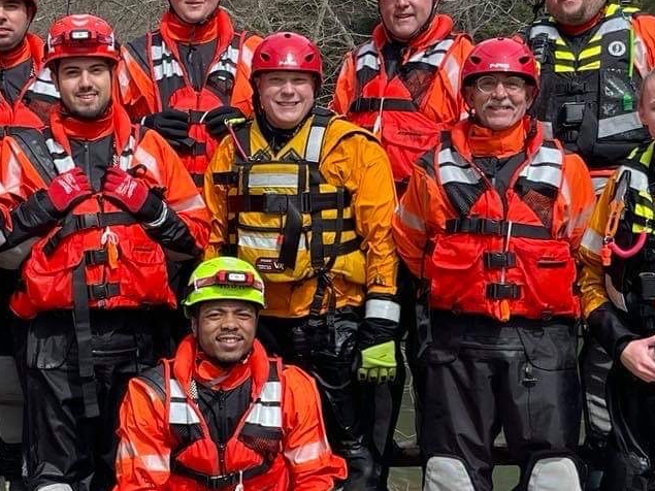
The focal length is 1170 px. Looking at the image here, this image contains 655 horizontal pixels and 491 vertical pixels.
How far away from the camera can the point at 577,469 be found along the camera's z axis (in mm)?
5005

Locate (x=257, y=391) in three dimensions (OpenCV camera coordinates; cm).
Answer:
(-28, 58, 468)

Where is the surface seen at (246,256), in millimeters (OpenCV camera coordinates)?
(-355, 47, 5083)

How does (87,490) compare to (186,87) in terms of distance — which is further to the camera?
(186,87)

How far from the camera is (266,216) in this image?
5.05m

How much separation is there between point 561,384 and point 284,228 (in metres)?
1.33

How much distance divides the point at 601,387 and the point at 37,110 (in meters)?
2.99

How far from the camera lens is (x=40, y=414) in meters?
4.87

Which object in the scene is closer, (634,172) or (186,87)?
(634,172)

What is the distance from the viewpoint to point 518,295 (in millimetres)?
4898

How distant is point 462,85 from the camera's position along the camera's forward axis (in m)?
5.15

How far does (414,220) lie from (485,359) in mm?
667

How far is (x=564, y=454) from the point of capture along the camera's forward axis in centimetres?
497

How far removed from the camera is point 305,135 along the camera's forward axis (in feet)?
16.8

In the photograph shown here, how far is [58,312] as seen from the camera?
486 cm

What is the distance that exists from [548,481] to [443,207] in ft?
4.00

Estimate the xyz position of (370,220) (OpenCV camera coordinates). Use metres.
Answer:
(0.18, -0.11, 5.05)

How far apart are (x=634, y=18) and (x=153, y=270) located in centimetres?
274

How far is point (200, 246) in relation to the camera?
199 inches

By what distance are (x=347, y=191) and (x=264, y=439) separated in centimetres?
114
